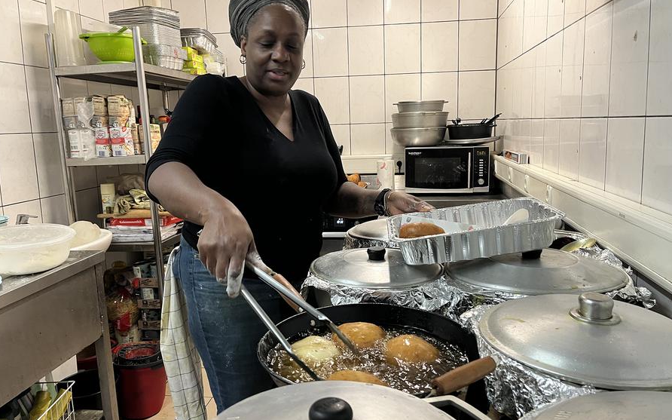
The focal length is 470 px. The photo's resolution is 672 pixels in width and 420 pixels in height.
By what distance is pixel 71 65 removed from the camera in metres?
2.17

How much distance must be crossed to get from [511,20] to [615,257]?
1865 millimetres

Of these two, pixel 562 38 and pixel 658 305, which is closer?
pixel 658 305

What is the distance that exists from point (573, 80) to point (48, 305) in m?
1.91

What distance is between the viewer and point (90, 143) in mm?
2247

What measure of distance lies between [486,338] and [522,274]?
0.99 ft

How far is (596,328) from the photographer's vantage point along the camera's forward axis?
68cm

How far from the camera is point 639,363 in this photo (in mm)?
600

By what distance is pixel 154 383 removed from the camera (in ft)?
7.12

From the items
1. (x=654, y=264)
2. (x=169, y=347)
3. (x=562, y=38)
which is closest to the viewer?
(x=654, y=264)

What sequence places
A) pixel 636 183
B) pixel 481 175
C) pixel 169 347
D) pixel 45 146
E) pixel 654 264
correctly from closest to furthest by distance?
1. pixel 654 264
2. pixel 636 183
3. pixel 169 347
4. pixel 45 146
5. pixel 481 175

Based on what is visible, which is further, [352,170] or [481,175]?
[352,170]

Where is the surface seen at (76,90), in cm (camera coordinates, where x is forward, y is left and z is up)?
(242, 135, 62)

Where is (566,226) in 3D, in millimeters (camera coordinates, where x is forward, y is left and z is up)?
(1564, -775, -56)

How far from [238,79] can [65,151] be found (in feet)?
4.63

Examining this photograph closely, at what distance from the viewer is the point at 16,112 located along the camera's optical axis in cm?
206

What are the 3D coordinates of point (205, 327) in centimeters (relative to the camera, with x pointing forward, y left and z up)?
(122, 34, -31)

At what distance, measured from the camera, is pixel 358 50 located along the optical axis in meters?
3.18

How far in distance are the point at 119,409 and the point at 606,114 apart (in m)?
2.30

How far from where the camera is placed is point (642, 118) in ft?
3.62

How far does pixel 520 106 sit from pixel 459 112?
82cm

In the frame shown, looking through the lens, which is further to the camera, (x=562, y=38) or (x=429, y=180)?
(x=429, y=180)

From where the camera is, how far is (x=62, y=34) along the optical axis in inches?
85.7
